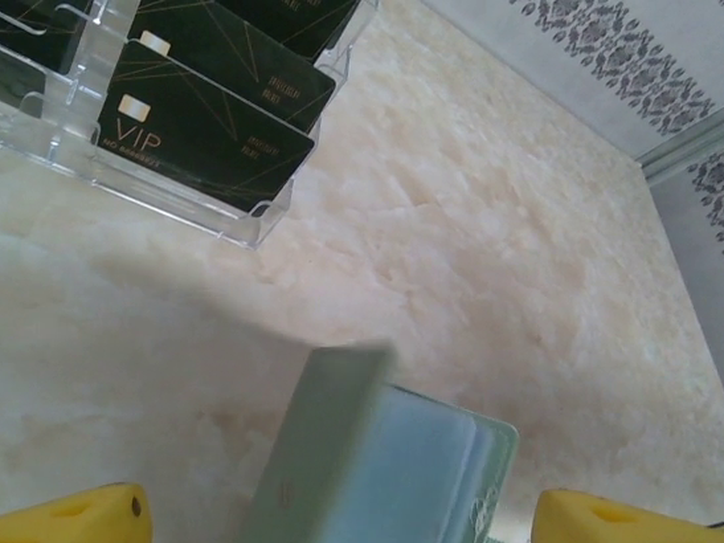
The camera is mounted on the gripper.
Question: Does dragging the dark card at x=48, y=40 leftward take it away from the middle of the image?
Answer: yes

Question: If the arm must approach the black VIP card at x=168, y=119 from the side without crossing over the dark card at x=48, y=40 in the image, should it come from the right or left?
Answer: right

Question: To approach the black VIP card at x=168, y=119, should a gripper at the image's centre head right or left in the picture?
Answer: left

